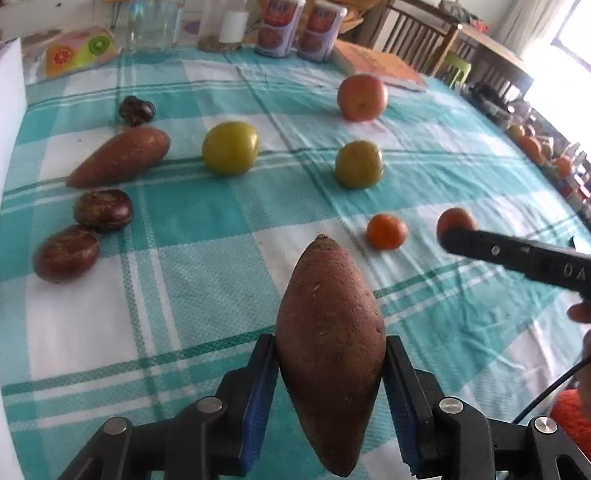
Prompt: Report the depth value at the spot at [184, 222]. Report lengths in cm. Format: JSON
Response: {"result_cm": 23.5}

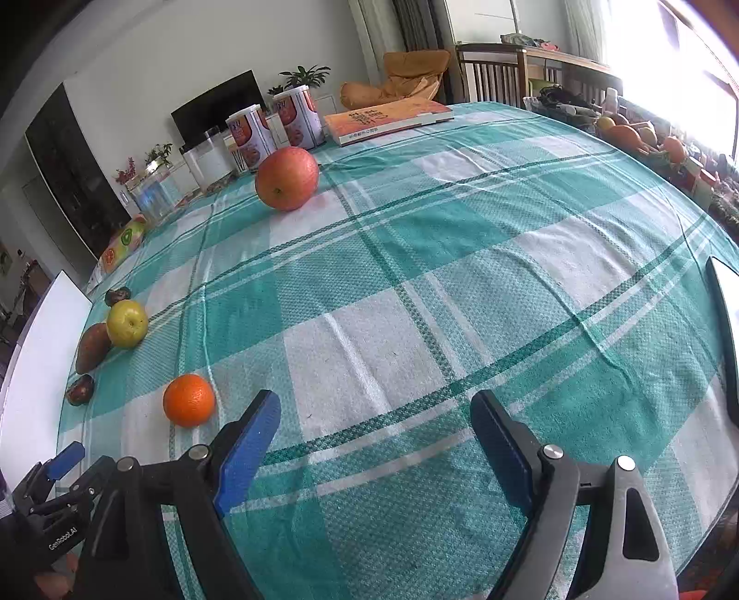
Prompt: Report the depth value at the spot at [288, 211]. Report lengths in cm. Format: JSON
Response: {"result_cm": 27.3}

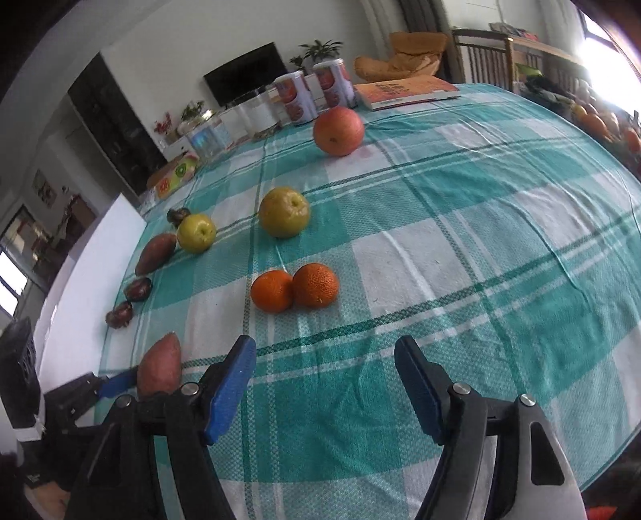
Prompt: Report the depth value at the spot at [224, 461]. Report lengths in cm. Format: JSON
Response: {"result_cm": 12.3}

